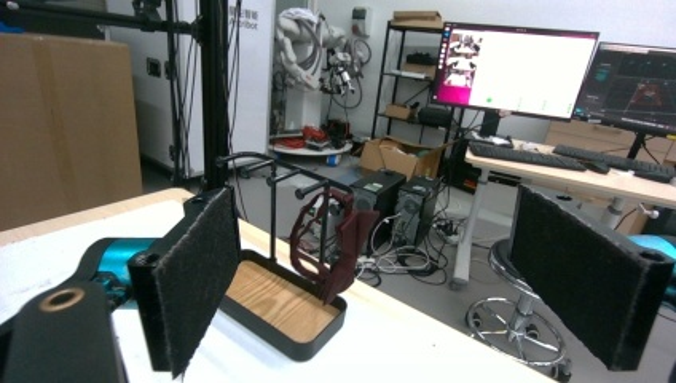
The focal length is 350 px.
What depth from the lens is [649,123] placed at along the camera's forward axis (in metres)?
1.381

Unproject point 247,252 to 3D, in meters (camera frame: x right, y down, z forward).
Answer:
(-0.140, 0.097, 0.541)

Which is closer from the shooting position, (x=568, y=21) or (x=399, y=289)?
(x=399, y=289)

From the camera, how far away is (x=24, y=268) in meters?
0.492

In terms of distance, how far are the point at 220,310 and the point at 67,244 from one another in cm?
30.7

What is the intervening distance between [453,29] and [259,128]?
170.9 centimetres

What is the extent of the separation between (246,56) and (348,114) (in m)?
1.374

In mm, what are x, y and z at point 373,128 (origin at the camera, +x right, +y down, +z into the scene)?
(340, -587, 3261)

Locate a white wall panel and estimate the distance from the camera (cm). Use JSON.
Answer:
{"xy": [252, 48], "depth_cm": 247.8}

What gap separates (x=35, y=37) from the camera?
1.486 metres

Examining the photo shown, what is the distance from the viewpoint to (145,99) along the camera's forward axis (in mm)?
2284

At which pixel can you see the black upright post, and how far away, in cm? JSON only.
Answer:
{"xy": [214, 88], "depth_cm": 140.8}

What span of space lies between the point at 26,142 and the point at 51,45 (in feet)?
1.476

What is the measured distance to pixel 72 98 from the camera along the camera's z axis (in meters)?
1.646

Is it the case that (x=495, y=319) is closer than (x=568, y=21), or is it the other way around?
(x=495, y=319)

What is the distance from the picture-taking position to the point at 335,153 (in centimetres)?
308.3

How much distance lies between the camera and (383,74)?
3.022 metres

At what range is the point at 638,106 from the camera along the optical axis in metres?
1.392

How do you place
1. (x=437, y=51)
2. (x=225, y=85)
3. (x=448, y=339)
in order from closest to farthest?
(x=448, y=339) < (x=225, y=85) < (x=437, y=51)
